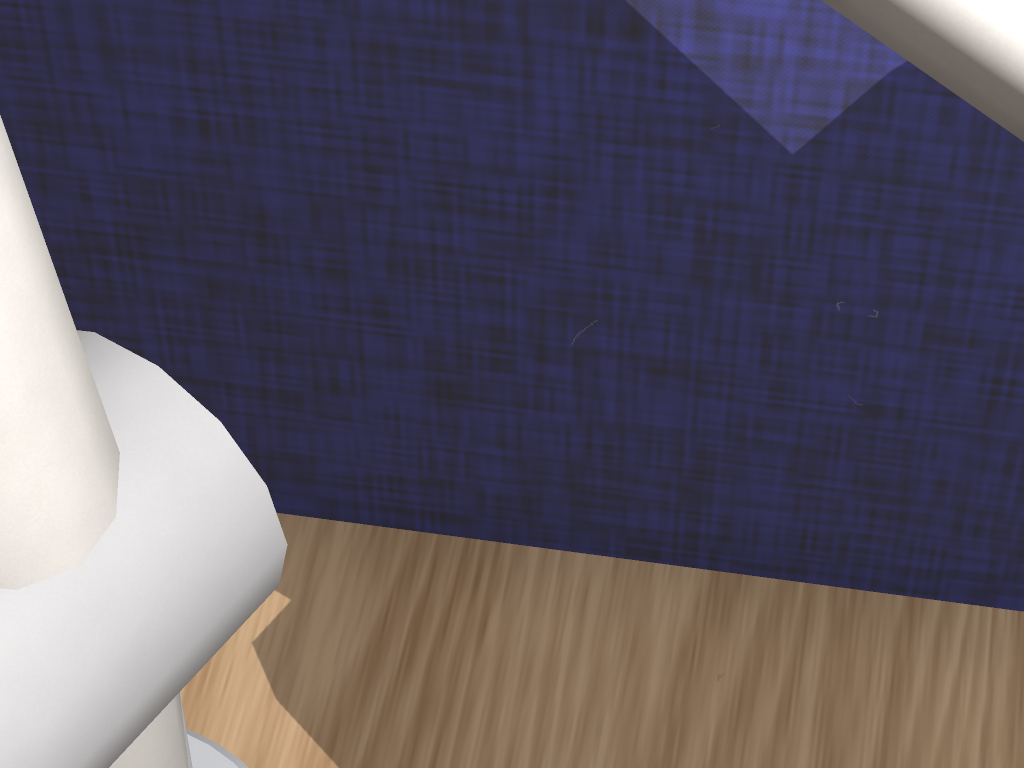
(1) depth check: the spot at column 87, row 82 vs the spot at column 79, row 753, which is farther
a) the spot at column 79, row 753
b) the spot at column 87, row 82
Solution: b)
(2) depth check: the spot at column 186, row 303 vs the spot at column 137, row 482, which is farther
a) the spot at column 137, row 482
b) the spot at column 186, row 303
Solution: b)
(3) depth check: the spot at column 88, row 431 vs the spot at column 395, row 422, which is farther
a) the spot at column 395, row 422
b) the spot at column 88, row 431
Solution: a)
